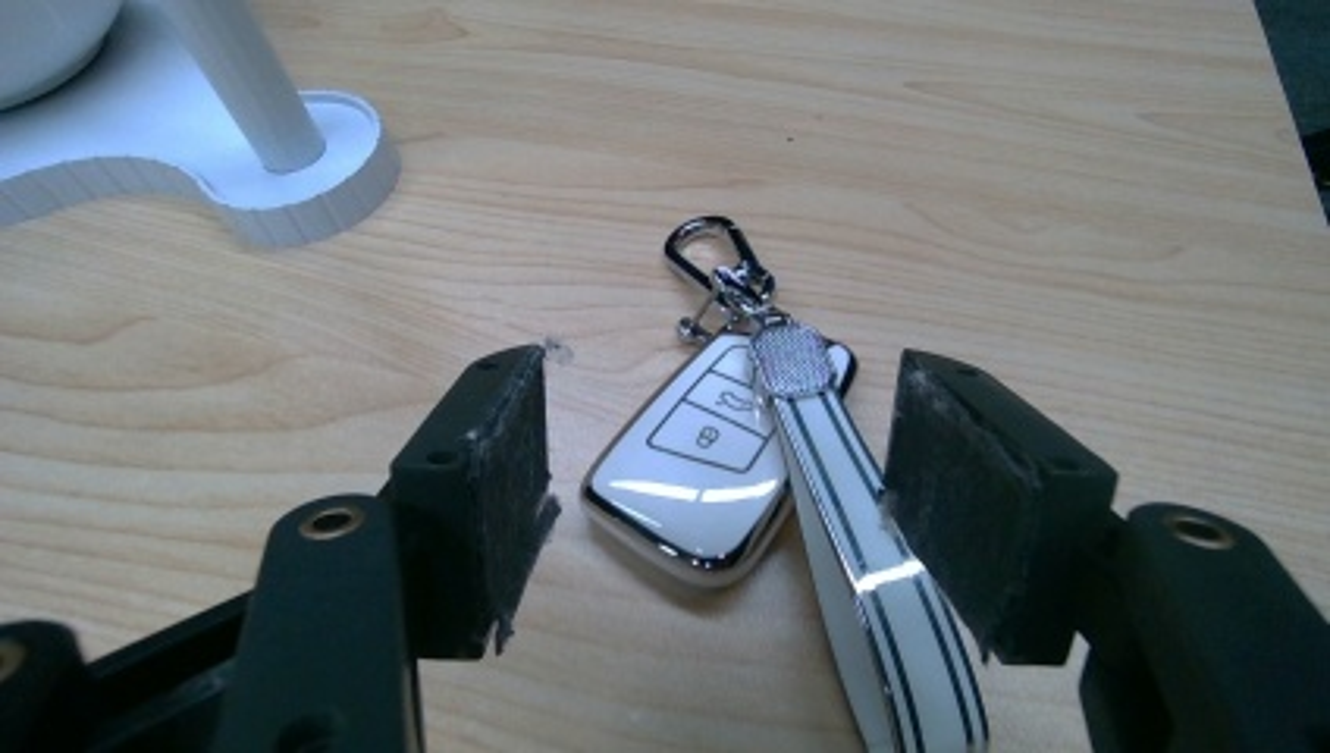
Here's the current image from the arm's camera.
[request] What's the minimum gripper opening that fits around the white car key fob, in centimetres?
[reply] approx. 4.0 centimetres
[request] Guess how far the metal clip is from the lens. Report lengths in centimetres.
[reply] approx. 18.4 centimetres
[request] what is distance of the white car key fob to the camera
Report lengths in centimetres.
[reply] approx. 14.5 centimetres
